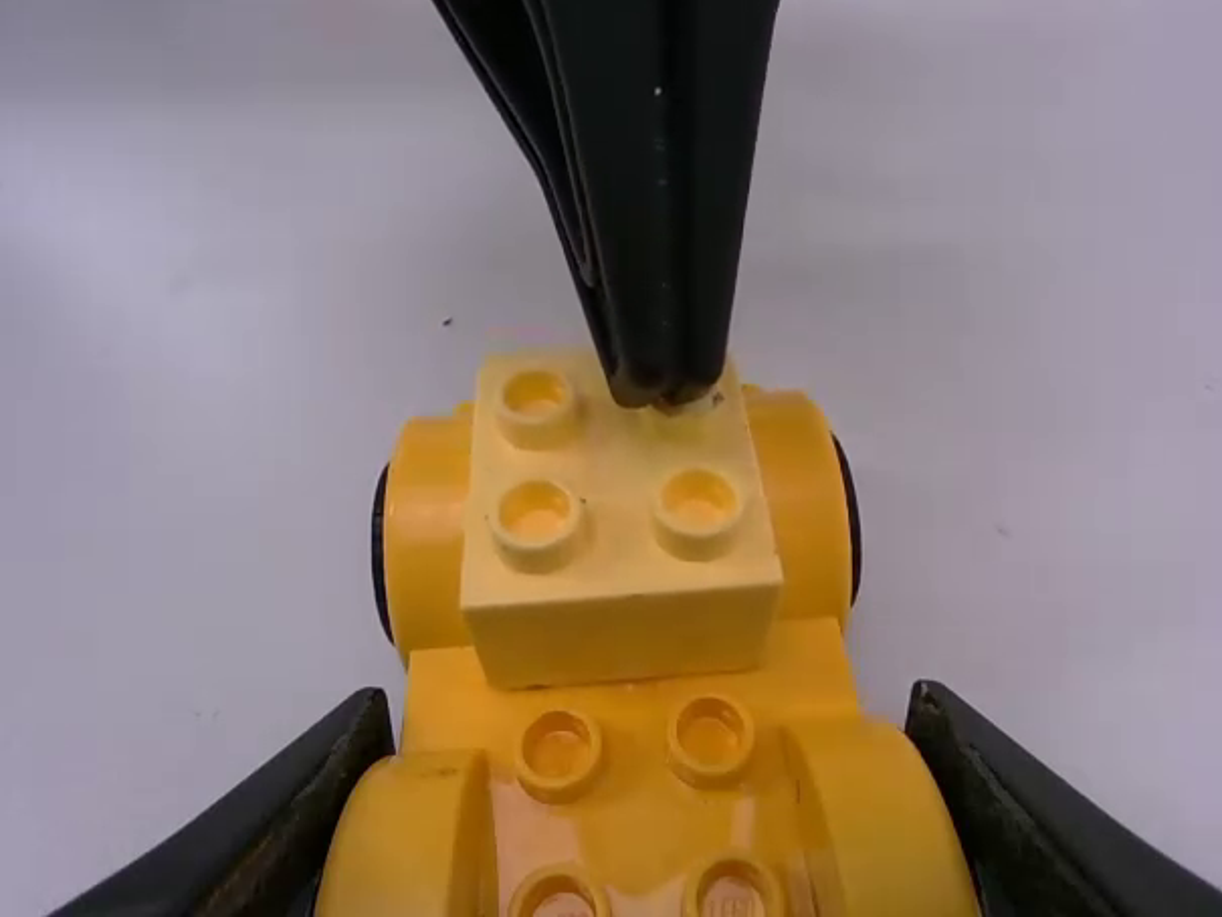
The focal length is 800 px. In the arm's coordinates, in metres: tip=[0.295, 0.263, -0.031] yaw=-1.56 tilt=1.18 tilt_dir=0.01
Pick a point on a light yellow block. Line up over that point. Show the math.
Light yellow block: at (617, 554)
Where the gripper would land: (654, 732)
Error right in the picture ≈ -0.004 m
Error up in the picture ≈ 0.008 m
Picture right, in the arm's axes = (cos(yaw), sin(yaw)) = (cos(-1.56), sin(-1.56)) = (0.011, -1.000)
Picture up, in the arm's axes = (-sin(yaw), cos(yaw)) = (1.000, 0.011)
Move = error right · picture right + error up · picture up = -0.004 · (0.011, -1.000) + 0.008 · (1.000, 0.011) = (0.008, 0.004) m
Target = tip + move = (0.295, 0.263) + (0.008, 0.004) = (0.303, 0.267) m
Length of the move = √(0.008² + 0.004²) = 0.009 m
Lined up before moving (within 0.02 m)? 0.009 < 0.02, so yes
